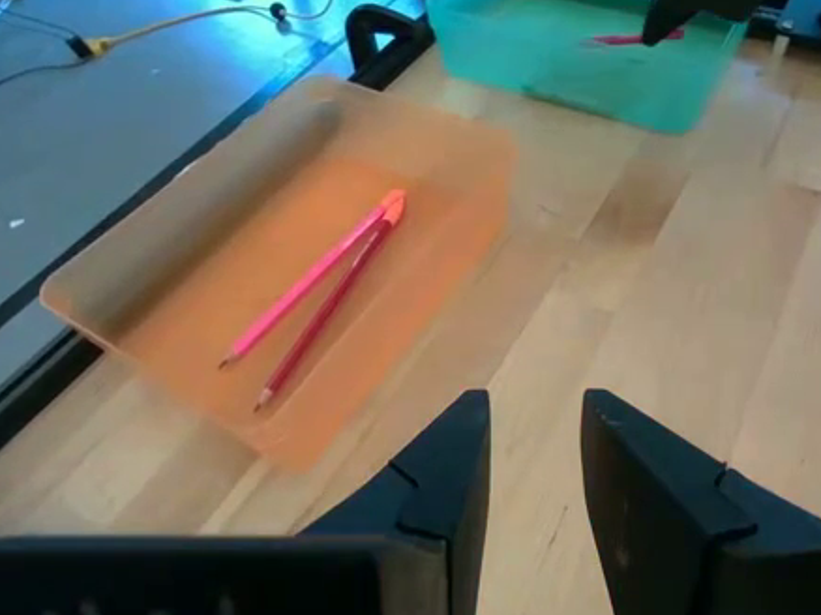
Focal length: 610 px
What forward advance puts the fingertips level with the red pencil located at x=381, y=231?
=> 0.346 m
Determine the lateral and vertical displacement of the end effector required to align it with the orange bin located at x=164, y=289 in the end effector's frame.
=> Left by 0.233 m, then down by 0.067 m
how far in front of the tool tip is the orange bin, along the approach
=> 0.310 m
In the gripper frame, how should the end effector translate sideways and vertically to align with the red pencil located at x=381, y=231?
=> Left by 0.084 m, then down by 0.034 m
